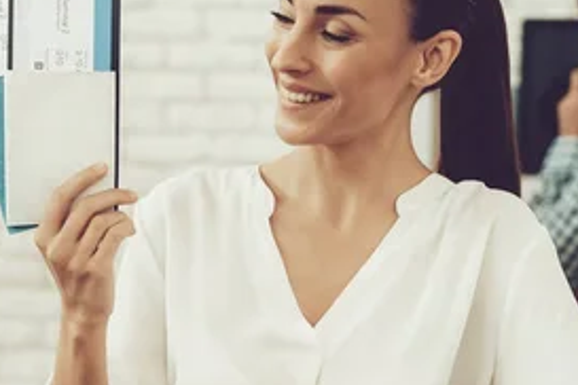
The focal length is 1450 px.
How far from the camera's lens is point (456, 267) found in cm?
157

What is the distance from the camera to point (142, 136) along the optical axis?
346cm

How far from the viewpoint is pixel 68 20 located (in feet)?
4.20

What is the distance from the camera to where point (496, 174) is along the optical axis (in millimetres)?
1713

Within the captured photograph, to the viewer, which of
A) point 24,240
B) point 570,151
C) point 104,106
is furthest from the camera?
point 24,240

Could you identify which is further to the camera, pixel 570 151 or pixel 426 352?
pixel 570 151

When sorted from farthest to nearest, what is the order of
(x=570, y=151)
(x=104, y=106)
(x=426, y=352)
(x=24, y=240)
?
(x=24, y=240)
(x=570, y=151)
(x=426, y=352)
(x=104, y=106)

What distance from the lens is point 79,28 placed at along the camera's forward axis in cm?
128

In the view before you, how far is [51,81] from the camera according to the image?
4.20ft

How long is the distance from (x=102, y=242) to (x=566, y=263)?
1.39m

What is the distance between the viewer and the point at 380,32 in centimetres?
155

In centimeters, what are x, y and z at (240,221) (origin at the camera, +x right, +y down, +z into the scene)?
(-5, 3, 163)

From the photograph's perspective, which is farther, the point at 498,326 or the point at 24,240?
the point at 24,240

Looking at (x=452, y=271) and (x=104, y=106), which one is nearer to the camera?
(x=104, y=106)

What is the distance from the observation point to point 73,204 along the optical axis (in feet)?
4.40

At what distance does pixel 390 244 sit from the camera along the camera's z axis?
158cm

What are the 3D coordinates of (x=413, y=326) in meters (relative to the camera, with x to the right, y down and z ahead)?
(0.13, 0.14, 1.54)

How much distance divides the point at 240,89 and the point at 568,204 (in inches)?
42.1

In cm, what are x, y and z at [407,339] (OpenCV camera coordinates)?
(13, 16, 154)

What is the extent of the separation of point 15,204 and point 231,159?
2.14 m

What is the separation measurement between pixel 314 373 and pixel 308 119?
27 centimetres

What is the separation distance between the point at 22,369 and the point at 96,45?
236 centimetres

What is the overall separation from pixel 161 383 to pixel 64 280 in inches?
9.2
